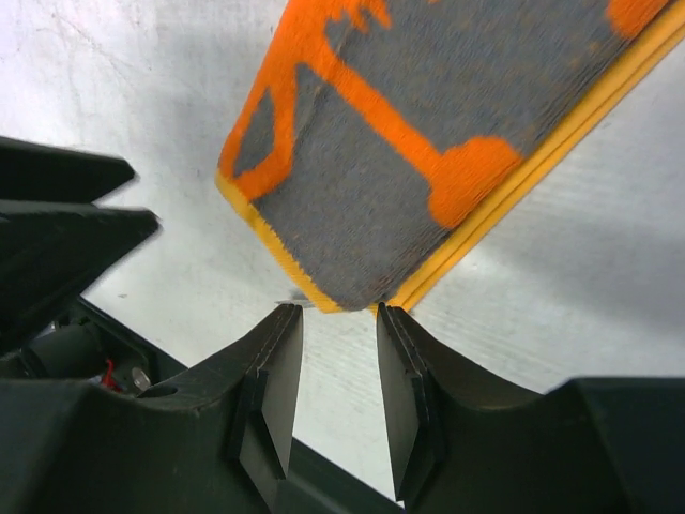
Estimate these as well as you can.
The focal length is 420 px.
Give the depth of the spot at pixel (534,244) relative to the camera. Give it in m. A rough figure will do.
0.17

Estimate the distance from the camera to the spot at pixel (414,103). Give it in m. A rough figure will do.
0.17

Please tell me the depth of the spot at pixel (203,369) as seen from the camera. Give it in m. A rough figure will do.
0.09

how much farther is the spot at pixel (106,161) compared to the spot at pixel (455,467)
Give it in m. A rough figure will do.
0.16

Need to know the nearer one: the spot at pixel (82,290) or the spot at pixel (532,493).
spot at pixel (532,493)

How far do you reckon the spot at pixel (82,290) is from the spot at pixel (414,103), in m? A rough figure will do.
0.16

Determine the distance from the spot at pixel (203,369) to the spot at pixel (534,244). Give it in m. A rough figure will do.
0.14

